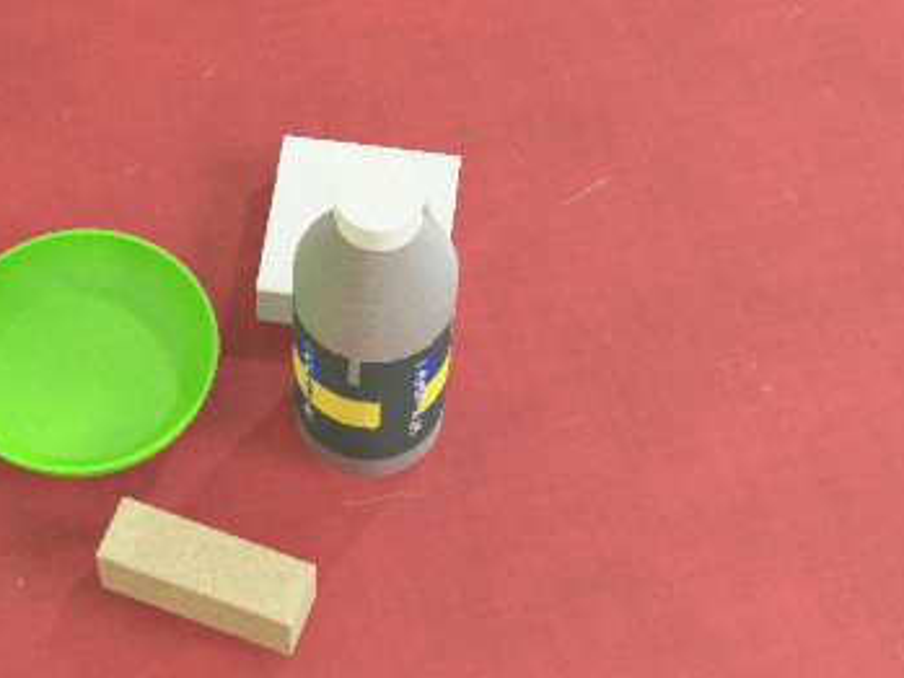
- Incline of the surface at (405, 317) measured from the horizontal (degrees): 63
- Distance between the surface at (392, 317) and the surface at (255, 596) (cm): 12.2
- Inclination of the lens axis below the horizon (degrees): 61
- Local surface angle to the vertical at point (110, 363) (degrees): 90
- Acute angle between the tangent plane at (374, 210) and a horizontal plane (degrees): 0
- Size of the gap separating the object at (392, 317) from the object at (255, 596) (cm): 5.3
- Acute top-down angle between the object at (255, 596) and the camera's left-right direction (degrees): 19
